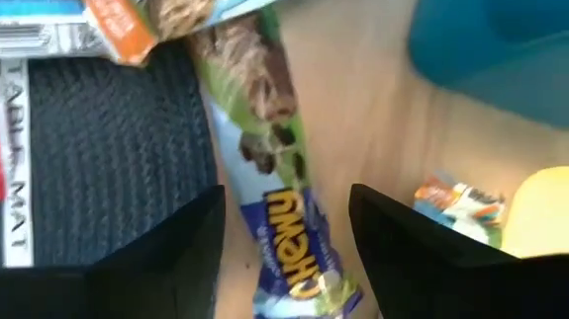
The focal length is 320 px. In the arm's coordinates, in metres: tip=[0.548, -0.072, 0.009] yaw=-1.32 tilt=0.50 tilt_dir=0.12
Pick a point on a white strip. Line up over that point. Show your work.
White strip: at (18, 243)
Going straight down, the gripper lands at: (288, 195)
Error right in the picture ≈ -0.089 m
Error up in the picture ≈ -0.015 m
Picture right, in the arm's axes = (cos(yaw), sin(yaw)) = (cos(-1.32), sin(-1.32)) = (0.248, -0.969)
Picture up, in the arm's axes = (-sin(yaw), cos(yaw)) = (0.969, 0.248)
Move = error right · picture right + error up · picture up = -0.089 · (0.248, -0.969) + (-0.015) · (0.969, 0.248) = (-0.037, 0.083) m
Target = tip + move = (0.548, -0.072) + (-0.037, 0.083) = (0.511, 0.011) m
Length of the move = √((-0.037)² + 0.083²) = 0.091 m
Already lined up (within 0.02 m)? 0.091 ≥ 0.02, so no
